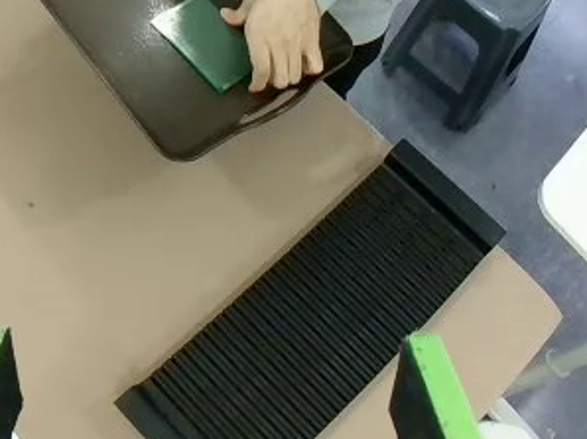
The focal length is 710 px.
**the depth at the black slotted rack at x=312, y=341 (centimeters)? A rough figure will do. Reply in plain English.**
The photo places the black slotted rack at x=312, y=341 at a depth of 81 cm.

**Are the camera and point x=471, y=121 more than 300 cm apart? True or false?**
False.

**Can you measure the black slotted rack at x=312, y=341 to point x=471, y=121 (centimeters)? A rough figure will do. Reply in plain English.**
The segment joining the black slotted rack at x=312, y=341 and point x=471, y=121 has a length of 132 cm.

**distance camera point x=347, y=268
(Unit: centimeters) A rough figure will do. Reply in plain English.**
The estimated depth of point x=347, y=268 from the camera is 85 cm.

**What's the range from the camera to point x=54, y=243 (centimeters)? A rough figure will do. Reply in plain English.**
Point x=54, y=243 is at a depth of 83 cm.

**How far off is point x=184, y=56 from point x=54, y=243 (centimeters)? A rough figure will do. Reply in plain English.**
The Euclidean distance from point x=54, y=243 to point x=184, y=56 measures 28 cm.

